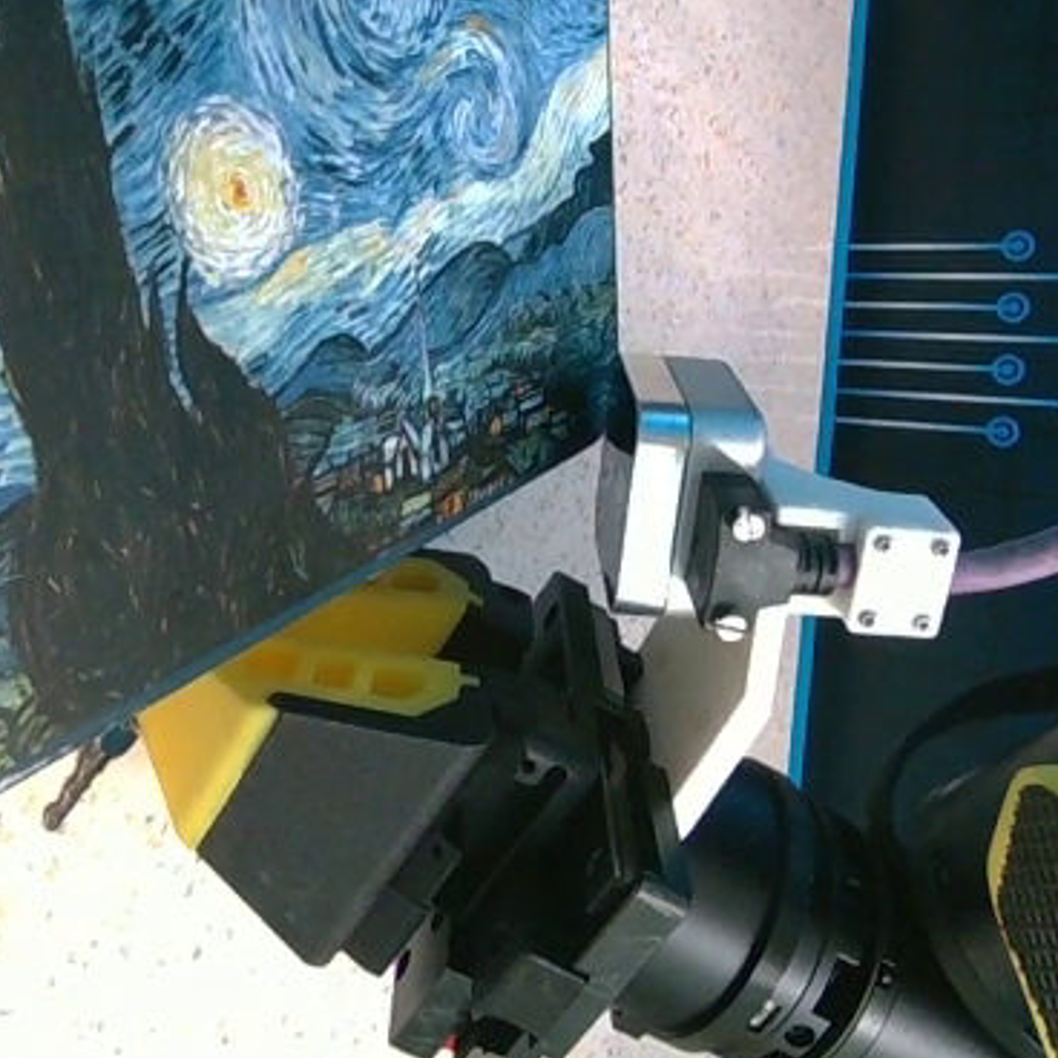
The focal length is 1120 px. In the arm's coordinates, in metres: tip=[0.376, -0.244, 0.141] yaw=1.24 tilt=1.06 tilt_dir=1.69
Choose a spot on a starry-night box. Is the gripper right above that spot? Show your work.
Starry-night box: at (222, 156)
Where the gripper would land: (19, 699)
Gap right in the picture ≈ 0.030 m
Gap up in the picture ≈ 0.062 m
Picture right, in the arm's axes = (cos(yaw), sin(yaw)) = (cos(1.24), sin(1.24)) = (0.325, 0.946)
Picture up, in the arm's axes = (-sin(yaw), cos(yaw)) = (-0.946, 0.325)
Move = gap right * picture right + gap up * picture up = 0.030 * (0.325, 0.946) + 0.062 * (-0.946, 0.325) = (-0.049, 0.049) m
New position = tip + move = (0.376, -0.244) + (-0.049, 0.049) = (0.327, -0.195) m
Length of the move = sqrt((-0.049)^2 + 0.049^2) = 0.069 m
Lined up (within 0.02 m)? 0.069 >= 0.02, so no
